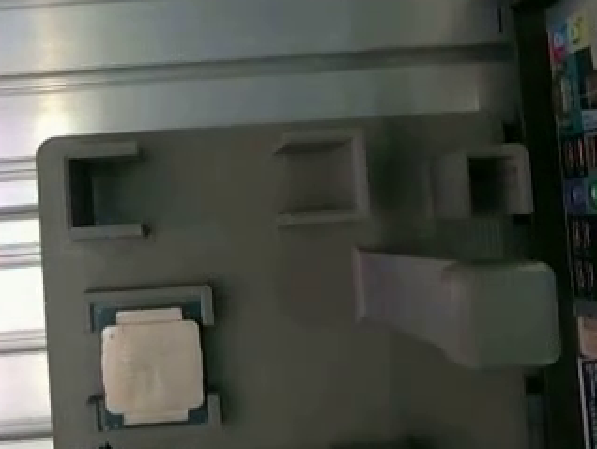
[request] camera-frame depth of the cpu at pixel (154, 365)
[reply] Roughly 31.8 centimeters from the viewpoint.
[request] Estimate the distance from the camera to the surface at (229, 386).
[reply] 33.7 centimeters.
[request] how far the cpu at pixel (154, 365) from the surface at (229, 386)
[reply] Approximately 3.8 centimeters.
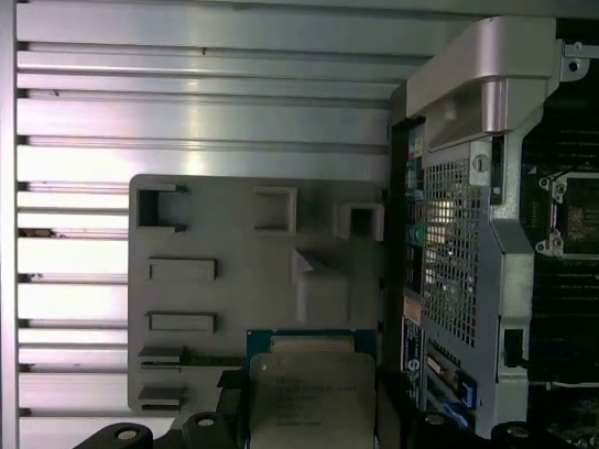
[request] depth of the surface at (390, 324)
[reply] Roughly 37.9 centimeters from the viewpoint.
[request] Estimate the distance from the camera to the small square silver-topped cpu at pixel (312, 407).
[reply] 14.3 centimeters.
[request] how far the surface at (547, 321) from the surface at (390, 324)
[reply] Approximately 14.1 centimeters.
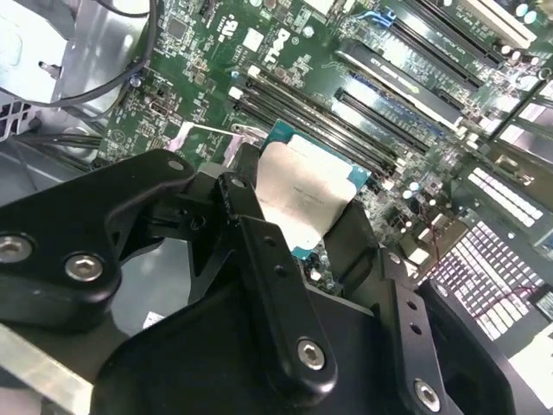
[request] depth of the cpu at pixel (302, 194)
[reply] Roughly 14.4 centimeters from the viewpoint.
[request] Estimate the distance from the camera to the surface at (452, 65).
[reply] 25.8 centimeters.
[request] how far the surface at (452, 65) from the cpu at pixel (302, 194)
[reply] Approximately 19.7 centimeters.
